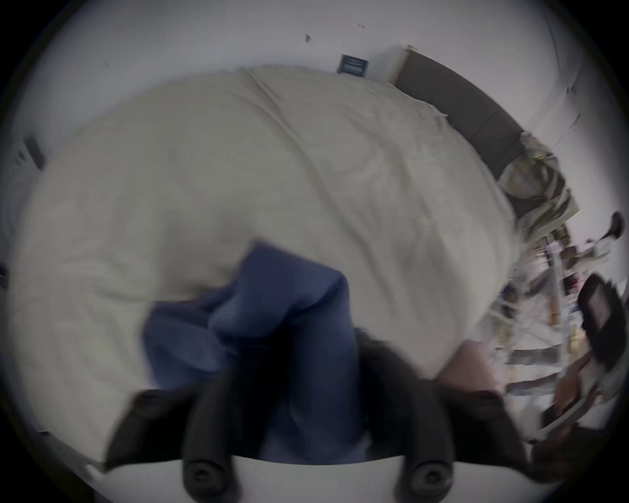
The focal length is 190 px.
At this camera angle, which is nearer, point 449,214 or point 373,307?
point 373,307

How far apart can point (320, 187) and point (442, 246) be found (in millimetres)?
238

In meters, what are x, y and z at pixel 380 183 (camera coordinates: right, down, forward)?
(0.117, -0.122, 0.305)

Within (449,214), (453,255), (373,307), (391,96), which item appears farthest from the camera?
(391,96)

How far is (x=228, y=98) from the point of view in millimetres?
357

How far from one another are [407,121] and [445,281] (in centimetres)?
55.6

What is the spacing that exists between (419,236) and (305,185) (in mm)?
202

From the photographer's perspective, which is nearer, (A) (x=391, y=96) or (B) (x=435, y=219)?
(B) (x=435, y=219)

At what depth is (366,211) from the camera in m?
0.273

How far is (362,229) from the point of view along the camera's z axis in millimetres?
258

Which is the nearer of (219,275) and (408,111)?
(219,275)

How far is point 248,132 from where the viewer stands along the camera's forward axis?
295mm

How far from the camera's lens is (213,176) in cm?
23.8

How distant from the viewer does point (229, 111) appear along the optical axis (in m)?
0.324

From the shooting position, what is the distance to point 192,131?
10.83 inches

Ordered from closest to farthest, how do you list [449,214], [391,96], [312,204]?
[312,204] → [449,214] → [391,96]

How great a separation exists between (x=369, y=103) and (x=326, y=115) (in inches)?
10.04

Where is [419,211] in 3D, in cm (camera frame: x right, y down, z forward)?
(19.2, -7.4, 30.3)

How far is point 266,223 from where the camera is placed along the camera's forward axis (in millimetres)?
227

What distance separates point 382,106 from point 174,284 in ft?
2.449

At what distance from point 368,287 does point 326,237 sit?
8.4 centimetres

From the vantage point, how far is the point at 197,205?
21.4cm

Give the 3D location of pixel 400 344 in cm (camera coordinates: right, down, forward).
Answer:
(11.4, 12.3, 21.3)
